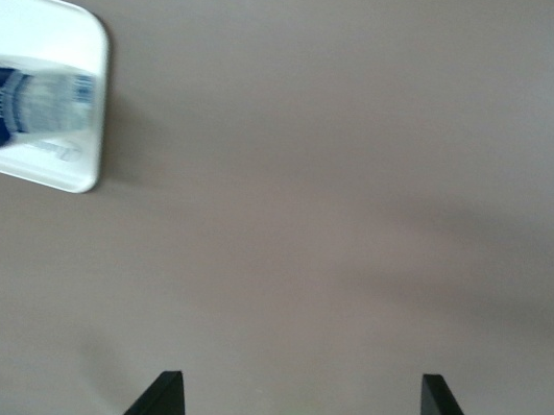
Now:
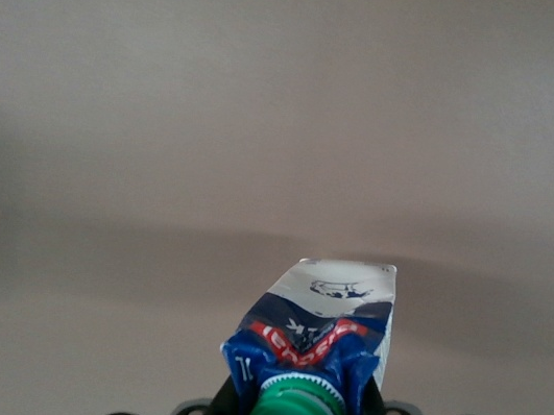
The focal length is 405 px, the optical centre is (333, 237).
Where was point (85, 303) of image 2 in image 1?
[189, 204]
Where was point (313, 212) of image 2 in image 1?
[397, 135]
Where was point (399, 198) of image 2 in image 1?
[475, 128]
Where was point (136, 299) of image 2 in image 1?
[233, 203]
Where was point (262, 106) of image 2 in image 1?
[364, 34]
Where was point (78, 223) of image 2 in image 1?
[191, 131]
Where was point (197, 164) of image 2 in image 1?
[301, 84]
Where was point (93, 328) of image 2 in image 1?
[194, 226]
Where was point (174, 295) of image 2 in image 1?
[267, 202]
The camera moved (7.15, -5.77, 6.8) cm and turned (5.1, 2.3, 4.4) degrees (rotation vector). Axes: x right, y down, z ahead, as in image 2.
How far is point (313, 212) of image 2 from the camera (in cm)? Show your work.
In image 1: (397, 135)
Lens distortion: small
With the camera's turn undone = (397, 135) rotated by (-5.1, -2.3, -4.4) degrees = (373, 169)
Parallax in x = 373 - 313 = 60 px
Pixels from centre = 373 - 333 = 40 px
Depth = (focal length · move right - pixels from centre · move ahead) / parallax = (405 · 7.15 - 40 · 6.8) / 60 = (2895.75 - 272) / 60 = 2623.75 / 60 = 43.7 cm
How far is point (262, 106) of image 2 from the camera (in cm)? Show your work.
In image 1: (364, 34)
Lens distortion: small
With the camera's turn undone = (364, 34) rotated by (-5.1, -2.3, -4.4) degrees = (333, 76)
Parallax in x = 333 - 262 = 71 px
Pixels from centre = 333 - 333 = 0 px
Depth = (focal length · move right - pixels from centre · move ahead) / parallax = (405 · 7.15 - 0 · 6.8) / 71 = (2895.75 - 0) / 71 = 2895.75 / 71 = 40.8 cm
